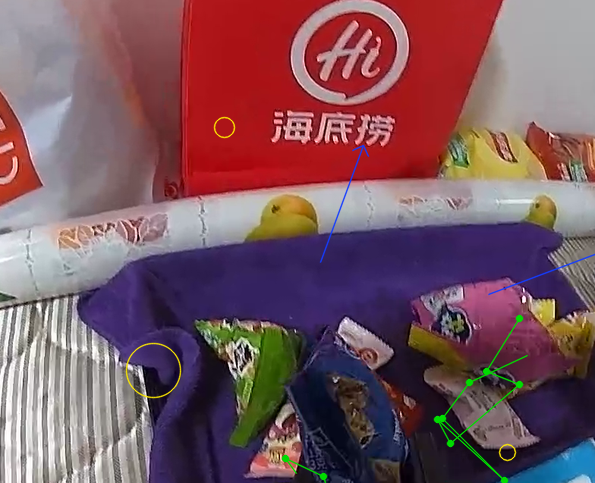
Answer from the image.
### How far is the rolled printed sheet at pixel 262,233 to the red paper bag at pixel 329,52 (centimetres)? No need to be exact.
14 centimeters

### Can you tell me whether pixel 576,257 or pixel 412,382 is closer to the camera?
pixel 412,382

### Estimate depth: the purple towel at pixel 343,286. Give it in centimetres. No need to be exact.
34 centimeters

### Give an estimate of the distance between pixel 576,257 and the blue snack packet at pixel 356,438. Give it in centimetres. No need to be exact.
44 centimeters

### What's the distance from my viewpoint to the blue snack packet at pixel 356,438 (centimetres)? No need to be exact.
9 centimeters

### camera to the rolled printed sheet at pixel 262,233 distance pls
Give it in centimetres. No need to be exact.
32 centimeters

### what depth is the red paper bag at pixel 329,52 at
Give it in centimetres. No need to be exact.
31 centimeters

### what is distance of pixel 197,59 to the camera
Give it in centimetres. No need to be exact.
29 centimeters

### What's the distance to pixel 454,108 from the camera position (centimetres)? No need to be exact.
36 centimeters

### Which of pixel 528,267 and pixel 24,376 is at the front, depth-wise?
pixel 24,376

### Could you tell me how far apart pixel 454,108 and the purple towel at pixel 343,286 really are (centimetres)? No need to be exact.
18 centimeters

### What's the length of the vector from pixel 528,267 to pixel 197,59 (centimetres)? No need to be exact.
31 centimeters

